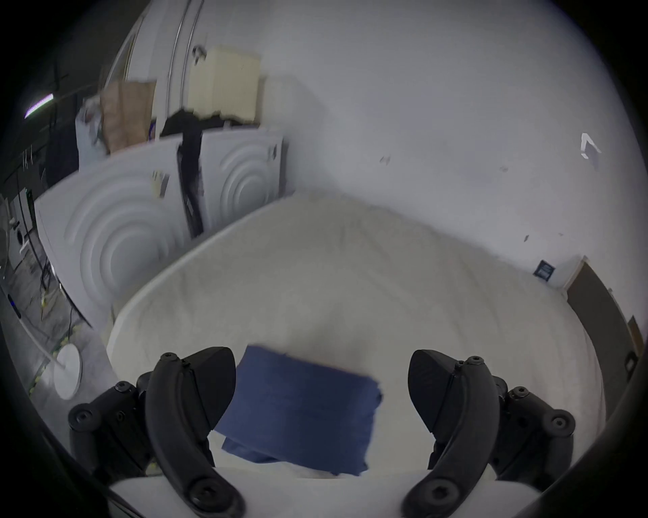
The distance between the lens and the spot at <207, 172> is 63.4 cm.
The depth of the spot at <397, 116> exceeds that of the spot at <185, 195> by 15.3 cm.
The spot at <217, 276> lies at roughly 45.4 cm from the camera.
